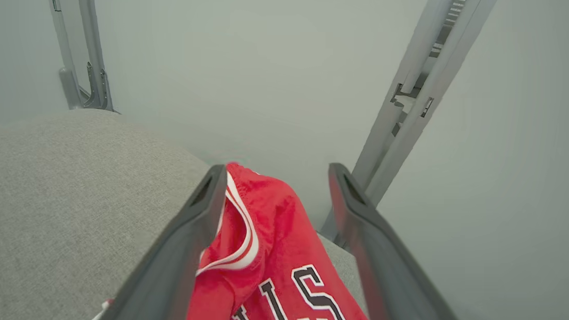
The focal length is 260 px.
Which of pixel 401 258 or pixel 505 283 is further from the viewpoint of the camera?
pixel 505 283

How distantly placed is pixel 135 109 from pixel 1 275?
2.446 feet

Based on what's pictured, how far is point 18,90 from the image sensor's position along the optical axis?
2.434 feet

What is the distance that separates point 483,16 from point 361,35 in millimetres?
166

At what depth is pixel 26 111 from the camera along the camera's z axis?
78.4cm

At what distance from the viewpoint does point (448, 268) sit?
20.40 inches

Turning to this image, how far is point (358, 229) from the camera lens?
8.2 centimetres

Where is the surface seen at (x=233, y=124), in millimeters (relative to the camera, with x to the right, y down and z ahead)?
(-133, -92, 652)

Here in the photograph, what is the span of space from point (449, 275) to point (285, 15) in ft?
1.975

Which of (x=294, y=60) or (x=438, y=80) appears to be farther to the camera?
(x=294, y=60)

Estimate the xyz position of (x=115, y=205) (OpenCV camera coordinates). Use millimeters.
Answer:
(-195, 53, 282)

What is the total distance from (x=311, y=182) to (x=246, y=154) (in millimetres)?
189

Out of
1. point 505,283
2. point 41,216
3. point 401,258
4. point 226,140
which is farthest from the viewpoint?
point 226,140

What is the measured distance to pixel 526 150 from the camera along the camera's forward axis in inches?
15.07

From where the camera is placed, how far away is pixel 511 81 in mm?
360

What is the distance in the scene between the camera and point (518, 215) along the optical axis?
0.422 meters

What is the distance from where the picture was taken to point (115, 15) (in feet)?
2.276

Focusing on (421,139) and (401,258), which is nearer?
(401,258)

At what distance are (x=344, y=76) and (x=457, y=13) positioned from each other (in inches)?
7.27

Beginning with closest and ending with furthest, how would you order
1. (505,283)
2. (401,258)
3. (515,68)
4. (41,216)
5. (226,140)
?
(401,258) → (41,216) → (515,68) → (505,283) → (226,140)

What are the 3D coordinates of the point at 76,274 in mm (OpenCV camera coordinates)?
(-184, 102, 211)

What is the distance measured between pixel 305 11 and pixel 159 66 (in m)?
0.461

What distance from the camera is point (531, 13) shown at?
32.2cm
